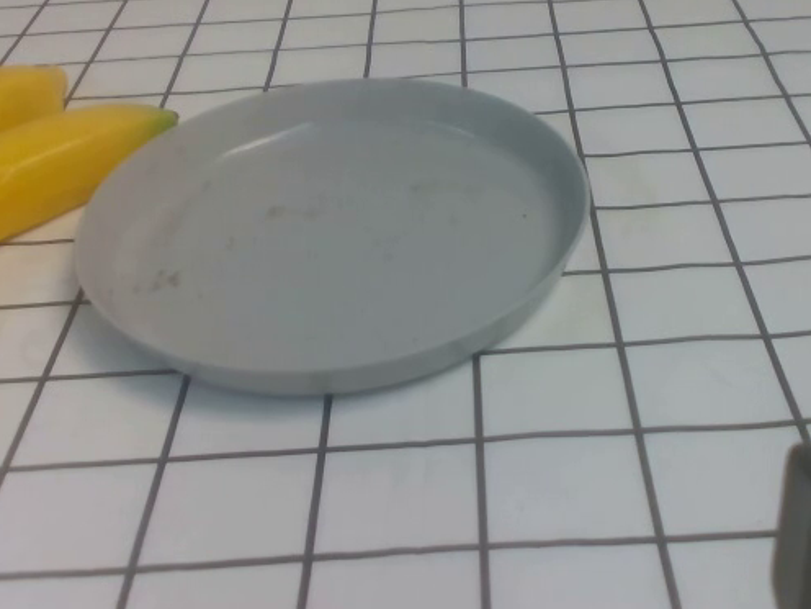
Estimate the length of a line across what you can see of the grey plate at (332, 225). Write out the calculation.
Physical size ≈ 18.7 cm
Edges: (73, 252), (584, 224)
Apparent size = sqrt((584 - 73)^2 + (252 - 224)^2) = 512 px
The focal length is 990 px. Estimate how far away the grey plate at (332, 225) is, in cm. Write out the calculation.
Distance from the camera = focal length * physical size / apparent size = 990 * 18.7 / 512 = 36.2 cm
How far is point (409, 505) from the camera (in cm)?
28.7
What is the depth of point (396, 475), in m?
0.296
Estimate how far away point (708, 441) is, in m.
0.299
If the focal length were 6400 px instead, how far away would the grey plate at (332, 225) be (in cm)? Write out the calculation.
Distance from the camera = focal length * physical size / apparent size = 6400 * 18.7 / 512 = 233.8 cm
